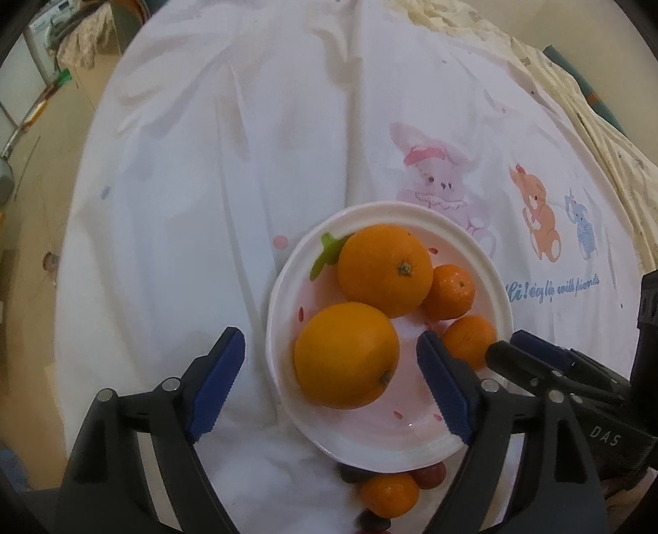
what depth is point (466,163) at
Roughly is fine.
0.24 m.
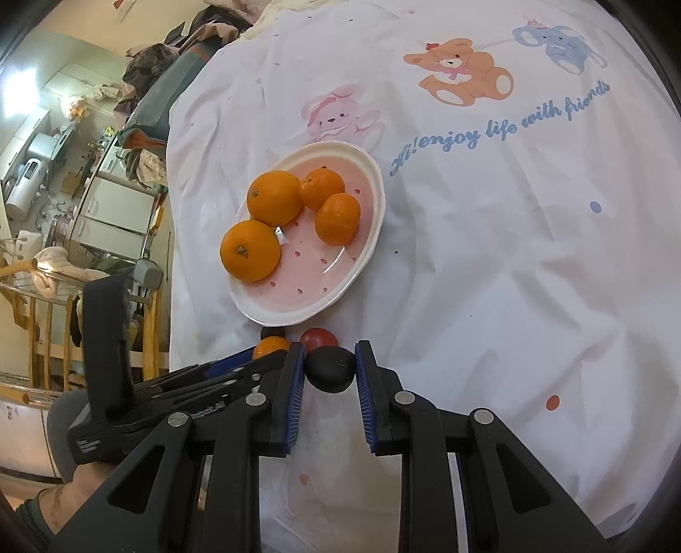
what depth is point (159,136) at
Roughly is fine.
0.41 m.
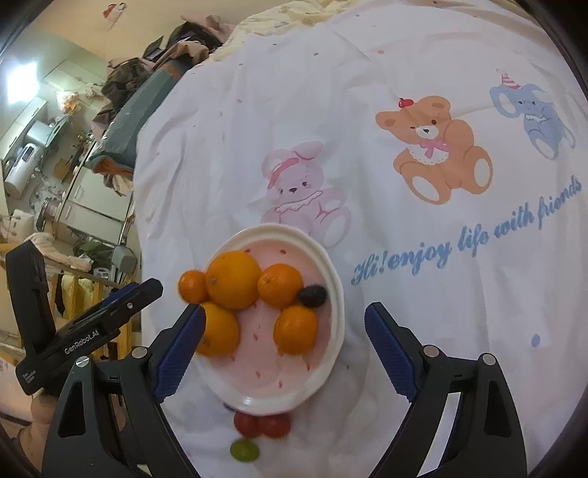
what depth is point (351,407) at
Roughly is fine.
0.15 m.
